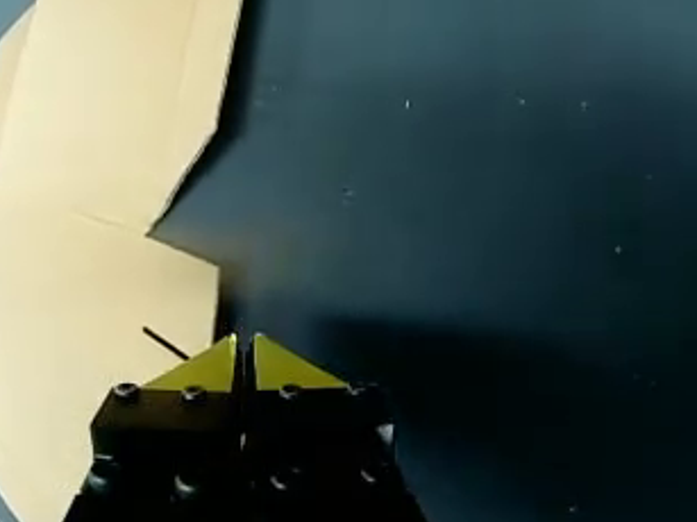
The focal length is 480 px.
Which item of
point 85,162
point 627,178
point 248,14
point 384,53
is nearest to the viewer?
point 627,178

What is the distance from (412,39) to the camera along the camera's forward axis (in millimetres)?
126

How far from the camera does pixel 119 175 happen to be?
18.6cm

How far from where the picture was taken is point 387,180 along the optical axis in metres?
0.131

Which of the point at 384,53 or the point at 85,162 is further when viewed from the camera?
the point at 85,162

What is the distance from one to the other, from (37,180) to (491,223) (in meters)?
0.239

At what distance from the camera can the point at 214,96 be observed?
0.508 feet

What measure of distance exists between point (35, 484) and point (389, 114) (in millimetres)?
285

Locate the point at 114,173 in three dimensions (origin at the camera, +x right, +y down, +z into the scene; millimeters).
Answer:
(-102, -36, 189)

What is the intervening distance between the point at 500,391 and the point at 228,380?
2.65 inches

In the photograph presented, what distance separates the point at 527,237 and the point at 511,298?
0.015 metres

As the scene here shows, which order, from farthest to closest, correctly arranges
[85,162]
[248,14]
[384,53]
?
[85,162], [248,14], [384,53]

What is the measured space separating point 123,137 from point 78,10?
11.2 centimetres

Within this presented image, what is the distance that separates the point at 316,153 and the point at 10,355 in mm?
240

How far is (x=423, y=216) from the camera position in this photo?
0.125 meters

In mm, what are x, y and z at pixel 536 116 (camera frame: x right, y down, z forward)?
(49, -34, 111)

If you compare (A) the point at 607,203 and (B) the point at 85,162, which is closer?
(A) the point at 607,203

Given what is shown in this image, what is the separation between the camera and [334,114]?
13.8 centimetres

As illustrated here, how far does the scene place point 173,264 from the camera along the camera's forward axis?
0.549 feet

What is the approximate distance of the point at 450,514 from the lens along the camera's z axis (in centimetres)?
11.9

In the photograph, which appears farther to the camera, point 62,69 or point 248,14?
point 62,69

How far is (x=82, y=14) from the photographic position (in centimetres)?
21.4

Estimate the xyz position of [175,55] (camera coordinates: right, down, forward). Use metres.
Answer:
(-0.068, -0.082, 0.170)
